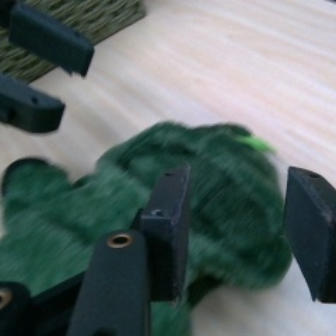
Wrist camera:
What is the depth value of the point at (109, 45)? 33.4 centimeters
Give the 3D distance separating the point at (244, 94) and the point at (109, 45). 16.3 centimeters
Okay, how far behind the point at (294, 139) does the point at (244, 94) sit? 3.6 centimeters
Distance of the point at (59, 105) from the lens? 14.2 centimeters
